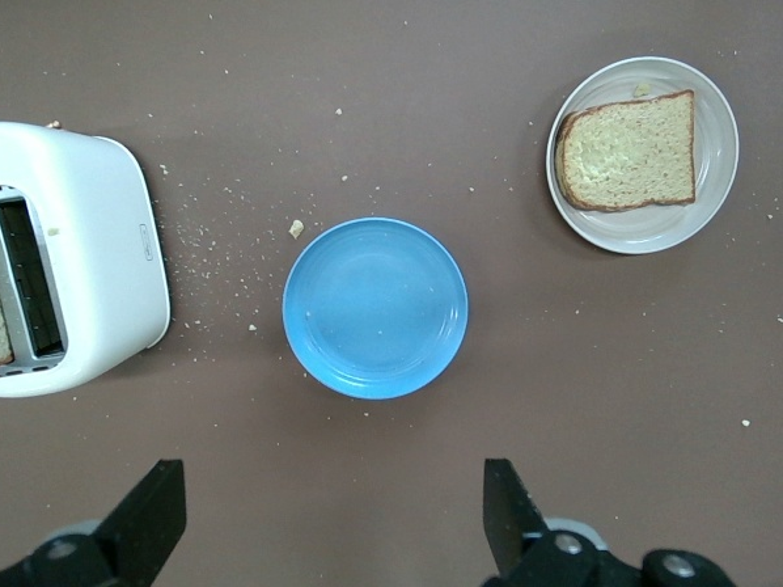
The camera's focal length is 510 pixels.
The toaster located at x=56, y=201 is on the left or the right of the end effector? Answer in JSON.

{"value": "left"}

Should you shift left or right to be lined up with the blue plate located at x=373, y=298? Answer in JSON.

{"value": "right"}

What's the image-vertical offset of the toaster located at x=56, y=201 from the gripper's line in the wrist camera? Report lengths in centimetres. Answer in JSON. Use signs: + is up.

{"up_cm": 10.2}

